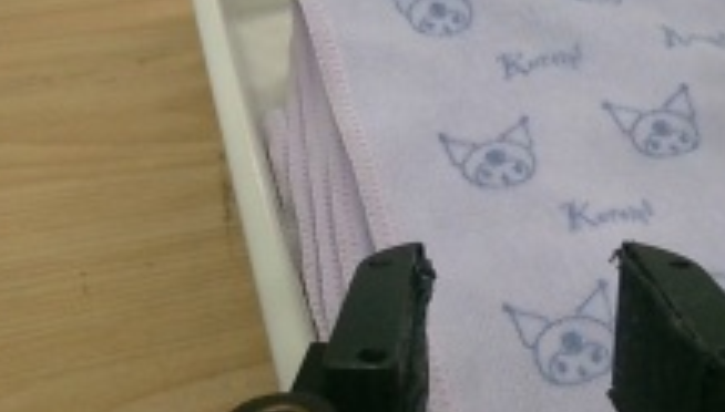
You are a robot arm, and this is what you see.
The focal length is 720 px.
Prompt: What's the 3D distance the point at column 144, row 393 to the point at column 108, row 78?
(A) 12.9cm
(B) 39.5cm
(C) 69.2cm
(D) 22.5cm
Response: A

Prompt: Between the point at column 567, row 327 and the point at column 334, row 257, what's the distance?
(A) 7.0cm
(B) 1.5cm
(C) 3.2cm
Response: A

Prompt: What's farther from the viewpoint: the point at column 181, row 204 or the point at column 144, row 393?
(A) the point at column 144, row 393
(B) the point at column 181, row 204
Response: B

